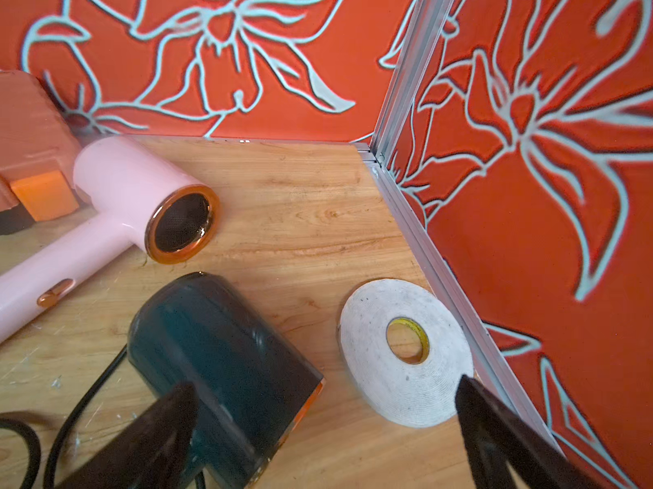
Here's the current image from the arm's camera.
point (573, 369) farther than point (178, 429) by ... 17 cm
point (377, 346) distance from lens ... 24 cm
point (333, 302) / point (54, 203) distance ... 27 cm
